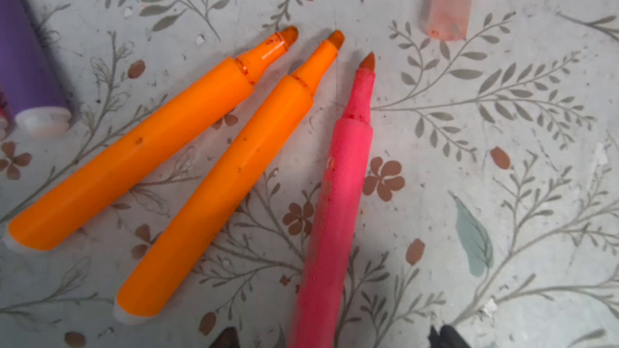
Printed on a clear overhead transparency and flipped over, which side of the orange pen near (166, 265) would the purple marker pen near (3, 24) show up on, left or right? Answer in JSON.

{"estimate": "right"}

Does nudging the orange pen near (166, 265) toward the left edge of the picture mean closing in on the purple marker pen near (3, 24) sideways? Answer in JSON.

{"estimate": "yes"}

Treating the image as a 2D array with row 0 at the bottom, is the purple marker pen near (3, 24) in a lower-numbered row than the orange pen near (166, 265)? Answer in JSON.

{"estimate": "no"}

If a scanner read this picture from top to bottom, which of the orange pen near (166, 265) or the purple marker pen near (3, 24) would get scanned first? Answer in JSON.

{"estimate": "the purple marker pen"}

